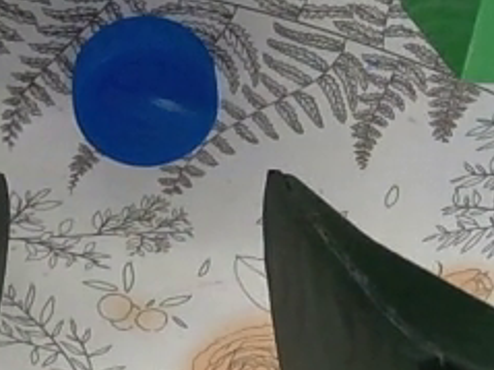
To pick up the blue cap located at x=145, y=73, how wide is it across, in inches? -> Around 1.1 inches across.
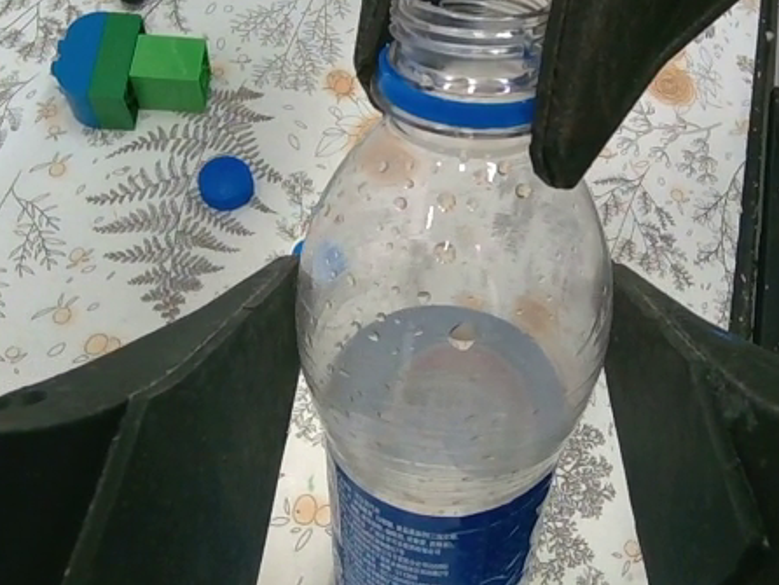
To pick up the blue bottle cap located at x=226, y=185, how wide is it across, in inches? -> Around 1.2 inches across.
